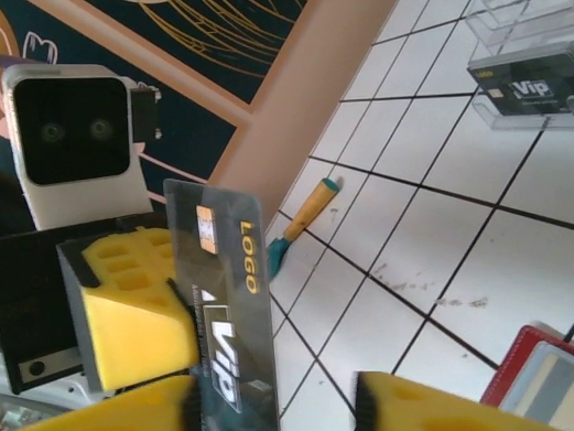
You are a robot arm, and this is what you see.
**Judge whether the dark VIP card located at (226, 332) lies more than 4.9 cm away from the camera. (yes/no)**
Yes

**need distance the dark VIP card located at (226, 332) to the point at (489, 107)
In cm, please. Just the number.**
37.1

**Taking depth into account, what's the distance between the point at (365, 147) and the point at (397, 213) in cm? Just the number.**
14.9

**Looking at this photo, what's the depth of the point at (3, 286) in cm? Just the number.**
15.9

**Is the point at (204, 212) nearer to the camera than the point at (409, 369), or the other way round?**
point at (204, 212)

**whats closer to the camera the point at (365, 147) or the point at (397, 213)**
point at (397, 213)

**Which is more close to camera, the point at (489, 107) or the point at (196, 168)?**
point at (489, 107)

